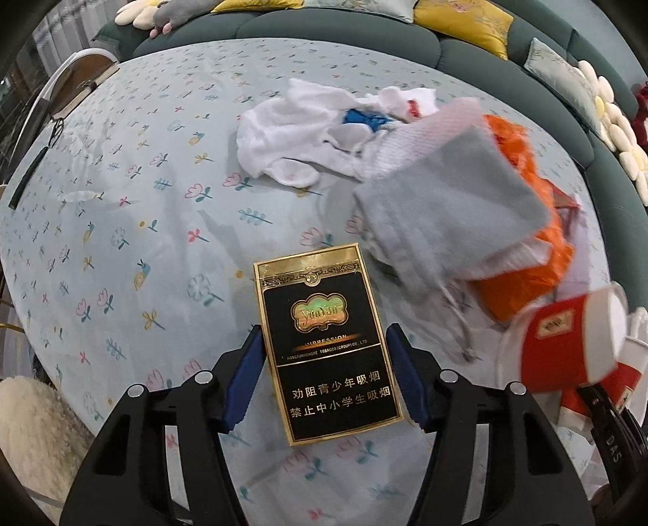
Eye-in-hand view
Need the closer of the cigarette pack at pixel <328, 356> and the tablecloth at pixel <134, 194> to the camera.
the cigarette pack
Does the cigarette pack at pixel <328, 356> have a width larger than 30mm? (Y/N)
Y
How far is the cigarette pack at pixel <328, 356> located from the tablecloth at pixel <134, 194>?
203mm
